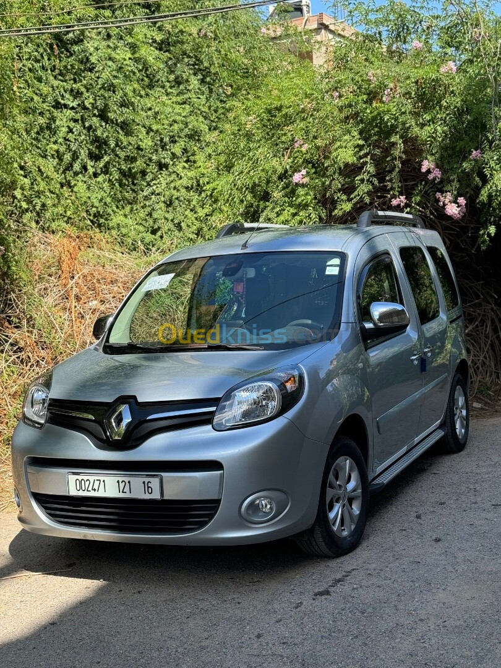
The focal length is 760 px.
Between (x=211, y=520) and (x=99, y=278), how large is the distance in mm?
5516

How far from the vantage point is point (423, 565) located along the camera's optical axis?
4148 millimetres

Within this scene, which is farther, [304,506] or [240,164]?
[240,164]

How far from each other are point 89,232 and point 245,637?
26.3ft

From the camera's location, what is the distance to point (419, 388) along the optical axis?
216 inches

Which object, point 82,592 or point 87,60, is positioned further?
point 87,60

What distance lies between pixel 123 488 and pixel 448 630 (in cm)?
166

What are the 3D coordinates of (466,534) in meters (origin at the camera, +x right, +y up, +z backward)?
(1.30, -1.21, -4.61)

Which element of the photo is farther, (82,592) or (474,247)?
(474,247)

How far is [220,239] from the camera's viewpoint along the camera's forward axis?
5.86 metres

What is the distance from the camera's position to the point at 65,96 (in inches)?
436

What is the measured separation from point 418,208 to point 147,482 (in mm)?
5920

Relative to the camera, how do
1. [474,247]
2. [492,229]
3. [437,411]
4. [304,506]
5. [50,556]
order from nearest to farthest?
[304,506] → [50,556] → [437,411] → [492,229] → [474,247]

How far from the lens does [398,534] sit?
183 inches

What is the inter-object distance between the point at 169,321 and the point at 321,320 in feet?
3.49

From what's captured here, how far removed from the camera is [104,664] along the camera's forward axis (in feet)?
10.5

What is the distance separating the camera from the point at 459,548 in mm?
4371

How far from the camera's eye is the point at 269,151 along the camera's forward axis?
8938 mm

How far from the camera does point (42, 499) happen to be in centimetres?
412

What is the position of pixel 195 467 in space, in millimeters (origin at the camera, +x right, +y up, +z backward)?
(-272, -659, -3760)

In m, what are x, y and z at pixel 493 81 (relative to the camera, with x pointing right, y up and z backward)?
(2.39, 2.48, -7.51)

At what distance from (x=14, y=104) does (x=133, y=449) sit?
17.9 ft

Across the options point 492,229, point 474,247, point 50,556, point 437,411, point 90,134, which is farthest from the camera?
point 90,134
